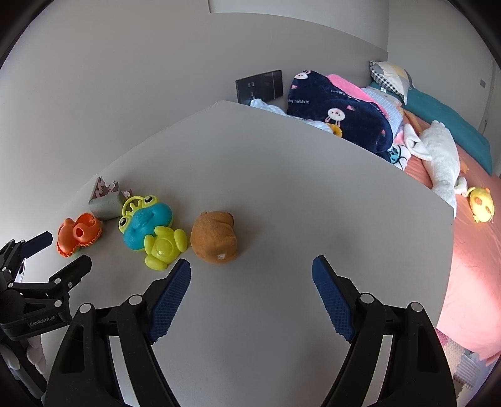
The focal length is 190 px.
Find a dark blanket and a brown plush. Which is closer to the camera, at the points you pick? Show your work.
Dark blanket: at (338, 110), depth ~ 37.3 cm
Brown plush: at (214, 238), depth ~ 13.5 cm
Comparison: 13.5 < 37.3
Closer: brown plush
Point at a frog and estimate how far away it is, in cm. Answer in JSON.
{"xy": [150, 229], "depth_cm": 14.9}
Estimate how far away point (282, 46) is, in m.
0.39
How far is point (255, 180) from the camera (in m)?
0.21
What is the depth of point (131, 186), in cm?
22.6
